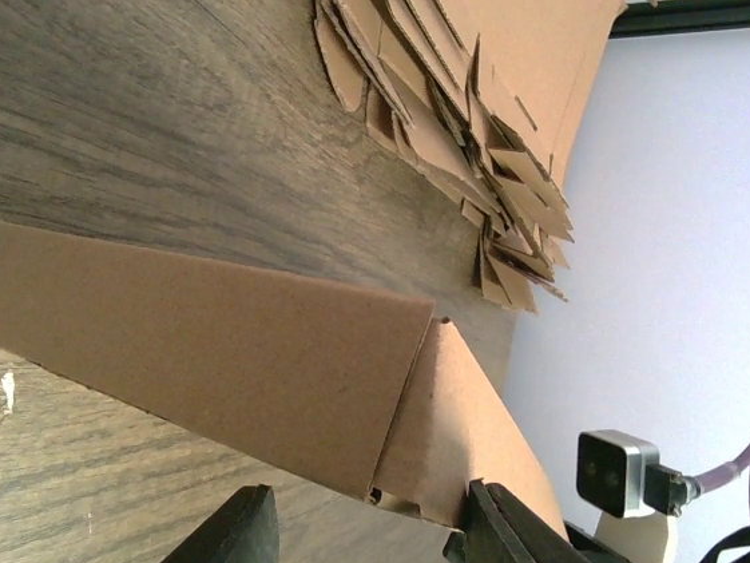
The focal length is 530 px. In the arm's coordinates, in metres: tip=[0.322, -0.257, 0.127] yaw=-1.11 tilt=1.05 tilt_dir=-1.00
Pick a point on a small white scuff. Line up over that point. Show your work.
Small white scuff: pixel (7, 380)
Going straight down, the gripper lands at: (11, 377)
Offset right in the image ≈ -0.001 m
Offset up in the image ≈ 0.000 m
Image right, in the arm's axes = (cos(yaw), sin(yaw)) = (cos(-1.11), sin(-1.11)) = (0.445, -0.896)
Image up, in the arm's axes = (-sin(yaw), cos(yaw)) = (0.896, 0.445)
Move = offset right × image right + offset up × image up = -0.001 × (0.445, -0.896) + 0.000 × (0.896, 0.445) = (0.000, 0.001) m
Target = tip + move = (0.322, -0.257) + (0.000, 0.001) = (0.322, -0.256) m
Length of the move = √(0.000² + 0.001²) = 0.001 m
Already lined up (within 0.02 m)? 0.001 < 0.02, so yes
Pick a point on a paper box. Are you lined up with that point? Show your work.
Paper box: pixel (330, 380)
Going straight down, the gripper lands at: (11, 377)
Offset right in the image ≈ -0.005 m, after correcting for the viewing angle (in raw pixels, the point is right of the landing spot)
Offset up in the image ≈ 0.028 m
Image right, in the arm's axes = (cos(yaw), sin(yaw)) = (cos(-1.11), sin(-1.11)) = (0.445, -0.896)
Image up, in the arm's axes = (-sin(yaw), cos(yaw)) = (0.896, 0.445)
Move = offset right × image right + offset up × image up = -0.005 × (0.445, -0.896) + 0.028 × (0.896, 0.445) = (0.023, 0.017) m
Target = tip + move = (0.322, -0.257) + (0.023, 0.017) = (0.345, -0.240) m
Length of the move = √(0.023² + 0.017²) = 0.029 m
Lined up (within 0.02 m)? 0.029 ≥ 0.02, so no
